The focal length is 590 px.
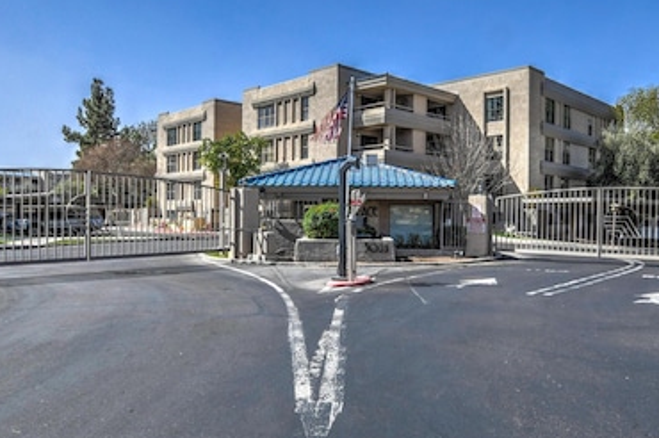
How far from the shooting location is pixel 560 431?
164 inches

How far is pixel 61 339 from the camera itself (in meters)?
7.46

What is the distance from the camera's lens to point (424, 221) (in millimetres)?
22490

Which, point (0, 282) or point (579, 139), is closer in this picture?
point (0, 282)

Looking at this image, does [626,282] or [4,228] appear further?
[4,228]

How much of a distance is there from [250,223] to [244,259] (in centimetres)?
125

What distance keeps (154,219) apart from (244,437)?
77.5 feet

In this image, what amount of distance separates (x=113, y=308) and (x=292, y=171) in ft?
48.0

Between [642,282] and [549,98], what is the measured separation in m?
35.6

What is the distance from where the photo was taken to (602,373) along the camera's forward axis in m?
5.66

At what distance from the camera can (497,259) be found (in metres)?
21.0

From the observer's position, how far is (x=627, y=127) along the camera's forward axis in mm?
51099

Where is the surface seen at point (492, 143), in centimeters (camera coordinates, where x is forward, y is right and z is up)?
(4512, 1264, 588)

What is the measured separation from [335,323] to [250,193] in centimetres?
1270

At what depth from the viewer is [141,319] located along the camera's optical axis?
874 cm

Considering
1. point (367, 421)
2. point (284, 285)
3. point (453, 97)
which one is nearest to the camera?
point (367, 421)

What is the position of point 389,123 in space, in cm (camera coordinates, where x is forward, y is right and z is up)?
(4213, 429, 680)

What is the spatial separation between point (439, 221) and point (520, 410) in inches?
721

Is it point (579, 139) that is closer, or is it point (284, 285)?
point (284, 285)

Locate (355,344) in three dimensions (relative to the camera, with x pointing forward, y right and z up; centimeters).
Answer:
(701, 31, -148)

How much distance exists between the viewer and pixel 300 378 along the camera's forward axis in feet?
18.3

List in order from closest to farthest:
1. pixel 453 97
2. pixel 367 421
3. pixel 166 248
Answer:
pixel 367 421
pixel 166 248
pixel 453 97

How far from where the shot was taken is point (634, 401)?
15.7 ft
